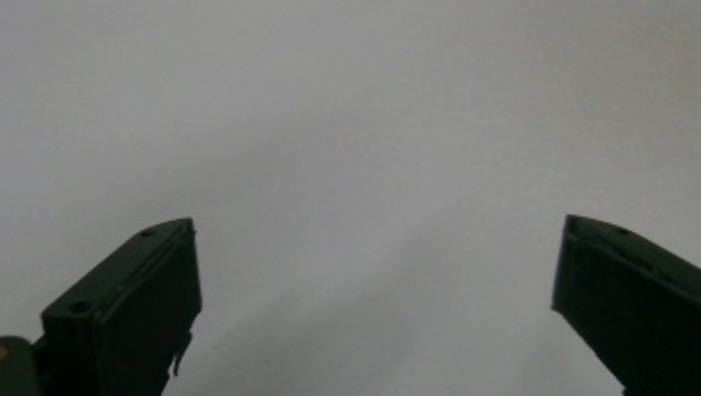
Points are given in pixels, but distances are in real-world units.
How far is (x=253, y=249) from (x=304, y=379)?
0.147 feet

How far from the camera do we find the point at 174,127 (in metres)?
0.17

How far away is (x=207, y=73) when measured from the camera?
0.618 ft

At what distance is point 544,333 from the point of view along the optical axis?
132 mm

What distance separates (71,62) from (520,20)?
0.23m

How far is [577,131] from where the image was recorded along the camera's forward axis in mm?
192

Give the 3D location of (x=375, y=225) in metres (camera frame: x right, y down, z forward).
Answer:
(0.008, 0.010, 0.150)

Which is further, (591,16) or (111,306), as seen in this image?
(591,16)

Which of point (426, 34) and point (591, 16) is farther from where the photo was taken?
point (591, 16)

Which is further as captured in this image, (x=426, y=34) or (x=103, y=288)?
(x=426, y=34)

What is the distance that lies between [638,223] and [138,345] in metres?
0.17

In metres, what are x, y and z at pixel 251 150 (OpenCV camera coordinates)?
(-0.039, -0.018, 0.164)

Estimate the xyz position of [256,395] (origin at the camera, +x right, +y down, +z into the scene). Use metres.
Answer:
(-0.025, 0.053, 0.112)

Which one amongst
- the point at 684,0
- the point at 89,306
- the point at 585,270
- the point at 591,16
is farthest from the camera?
the point at 684,0

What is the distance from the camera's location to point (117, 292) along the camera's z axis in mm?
63

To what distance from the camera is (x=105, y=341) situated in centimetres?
5.8

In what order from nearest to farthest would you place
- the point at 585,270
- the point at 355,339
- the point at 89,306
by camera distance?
the point at 89,306
the point at 585,270
the point at 355,339

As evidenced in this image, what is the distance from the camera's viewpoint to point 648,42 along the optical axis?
0.795 feet

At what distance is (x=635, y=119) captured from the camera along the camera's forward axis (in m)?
0.20

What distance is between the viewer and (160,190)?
0.15 m

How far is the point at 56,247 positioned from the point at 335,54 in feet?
0.47

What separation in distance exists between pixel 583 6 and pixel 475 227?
7.33 inches

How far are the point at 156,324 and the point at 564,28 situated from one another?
25.4cm
